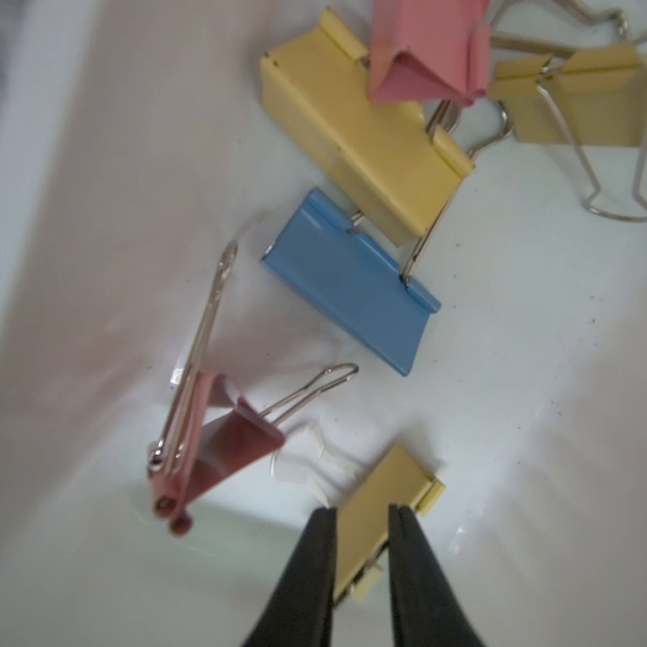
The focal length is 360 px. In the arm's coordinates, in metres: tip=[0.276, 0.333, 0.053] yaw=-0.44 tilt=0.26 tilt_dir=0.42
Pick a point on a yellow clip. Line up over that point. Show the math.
Yellow clip: at (384, 493)
Going straight down, the gripper lands at: (350, 440)
Gap right in the picture ~ 0.012 m
Gap up in the picture ~ -0.019 m
Picture right, in the arm's axes = (cos(yaw), sin(yaw)) = (cos(-0.44), sin(-0.44)) = (0.905, -0.426)
Picture up, in the arm's axes = (-sin(yaw), cos(yaw)) = (0.426, 0.905)
Move = gap right * picture right + gap up * picture up = 0.012 * (0.905, -0.426) + (-0.019) * (0.426, 0.905) = (0.003, -0.022) m
New position = tip + move = (0.276, 0.333) + (0.003, -0.022) = (0.279, 0.311) m
Length of the move = sqrt(0.003**2 + (-0.022)**2) = 0.022 m
Already lined up (within 0.02 m)? 0.022 >= 0.02, so no
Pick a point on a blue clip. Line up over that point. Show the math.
Blue clip: at (350, 280)
Going straight down, the gripper lands at: (350, 440)
Gap right in the picture ~ -0.001 m
Gap up in the picture ~ 0.056 m
Picture right, in the arm's axes = (cos(yaw), sin(yaw)) = (cos(-0.44), sin(-0.44)) = (0.905, -0.426)
Picture up, in the arm's axes = (-sin(yaw), cos(yaw)) = (0.426, 0.905)
Move = gap right * picture right + gap up * picture up = -0.001 * (0.905, -0.426) + 0.056 * (0.426, 0.905) = (0.023, 0.051) m
New position = tip + move = (0.276, 0.333) + (0.023, 0.051) = (0.299, 0.384) m
Length of the move = sqrt(0.023**2 + 0.051**2) = 0.056 m
Already lined up (within 0.02 m)? 0.056 >= 0.02, so no
